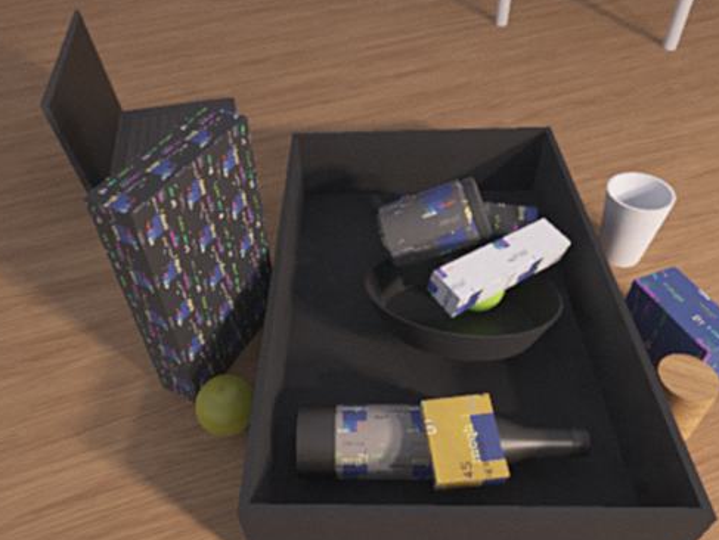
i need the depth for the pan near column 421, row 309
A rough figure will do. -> Around 31 inches
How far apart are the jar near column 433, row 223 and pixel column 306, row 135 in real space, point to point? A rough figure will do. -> Around 12 inches
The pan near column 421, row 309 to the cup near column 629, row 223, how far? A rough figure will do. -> Around 12 inches
